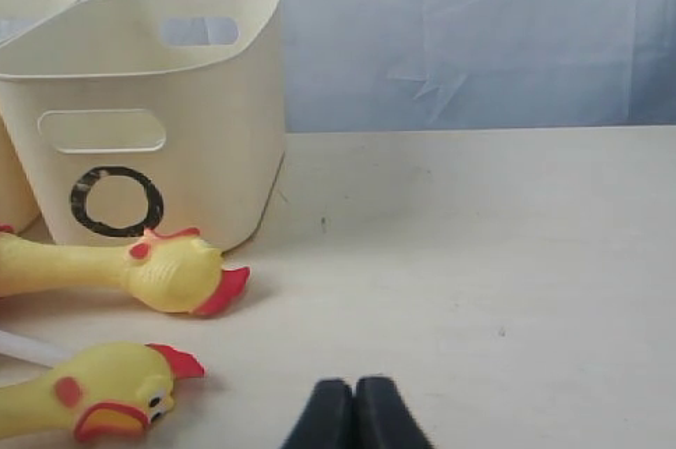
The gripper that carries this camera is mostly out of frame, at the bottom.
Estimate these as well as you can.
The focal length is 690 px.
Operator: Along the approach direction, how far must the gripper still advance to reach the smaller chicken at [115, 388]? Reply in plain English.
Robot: 19.5 cm or so.
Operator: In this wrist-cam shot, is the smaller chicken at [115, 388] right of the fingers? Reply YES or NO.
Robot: NO
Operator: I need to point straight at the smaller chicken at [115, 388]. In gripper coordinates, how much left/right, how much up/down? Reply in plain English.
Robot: The gripper should go 11.5 cm left and 11.4 cm down.
